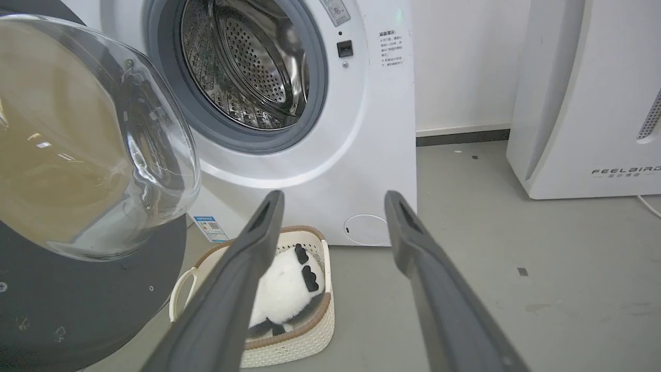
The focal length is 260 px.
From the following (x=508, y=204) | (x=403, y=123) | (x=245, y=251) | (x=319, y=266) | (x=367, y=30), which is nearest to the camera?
(x=245, y=251)

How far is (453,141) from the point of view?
0.947 m

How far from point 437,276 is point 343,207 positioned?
19.47 inches

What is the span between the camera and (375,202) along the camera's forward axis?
54.1cm

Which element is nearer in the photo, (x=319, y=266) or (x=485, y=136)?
(x=319, y=266)

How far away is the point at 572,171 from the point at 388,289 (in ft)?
1.688

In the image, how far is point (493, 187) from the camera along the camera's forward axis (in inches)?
29.27

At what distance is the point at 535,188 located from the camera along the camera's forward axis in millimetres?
638

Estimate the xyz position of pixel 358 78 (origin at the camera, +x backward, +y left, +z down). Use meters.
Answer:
(-0.407, -0.046, -0.168)

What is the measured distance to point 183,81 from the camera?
51.1 centimetres

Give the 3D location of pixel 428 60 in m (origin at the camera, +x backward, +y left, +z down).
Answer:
(-0.805, -0.317, -0.392)

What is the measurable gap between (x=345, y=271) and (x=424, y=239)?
1.907 feet

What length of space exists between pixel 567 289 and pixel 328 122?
1.875ft

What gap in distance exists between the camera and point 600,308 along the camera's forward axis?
17.26 inches

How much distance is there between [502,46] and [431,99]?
241mm

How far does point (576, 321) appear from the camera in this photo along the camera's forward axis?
435mm

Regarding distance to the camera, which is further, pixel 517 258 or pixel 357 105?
pixel 517 258

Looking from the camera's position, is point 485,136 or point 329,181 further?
point 485,136

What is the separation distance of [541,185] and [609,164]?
13.6cm

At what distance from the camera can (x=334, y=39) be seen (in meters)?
0.380

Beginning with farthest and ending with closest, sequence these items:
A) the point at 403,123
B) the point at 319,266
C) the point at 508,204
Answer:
the point at 508,204, the point at 319,266, the point at 403,123

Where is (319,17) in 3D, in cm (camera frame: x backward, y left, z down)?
(-36.6, 1.5, -24.1)

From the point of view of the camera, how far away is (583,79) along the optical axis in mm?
451
